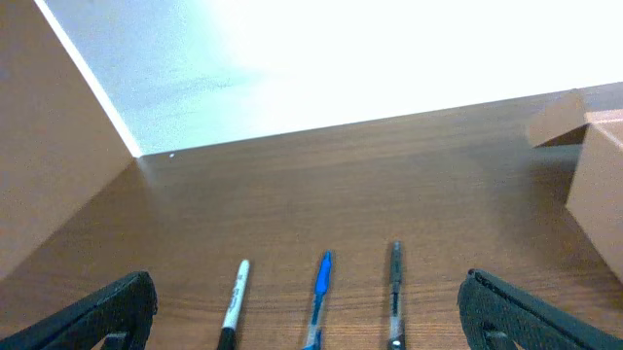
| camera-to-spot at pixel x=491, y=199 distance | 37.0 cm |
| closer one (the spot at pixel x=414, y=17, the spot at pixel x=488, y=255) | the spot at pixel x=488, y=255 |
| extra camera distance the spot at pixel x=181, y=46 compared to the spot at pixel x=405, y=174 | 13.6 cm |
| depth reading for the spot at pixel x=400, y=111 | 61.1 cm |
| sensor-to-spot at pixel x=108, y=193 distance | 60.9 cm |
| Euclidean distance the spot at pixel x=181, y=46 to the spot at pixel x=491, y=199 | 57.1 cm |
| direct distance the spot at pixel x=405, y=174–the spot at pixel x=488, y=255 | 16.6 cm |
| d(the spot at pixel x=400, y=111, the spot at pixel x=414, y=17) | 16.6 cm |
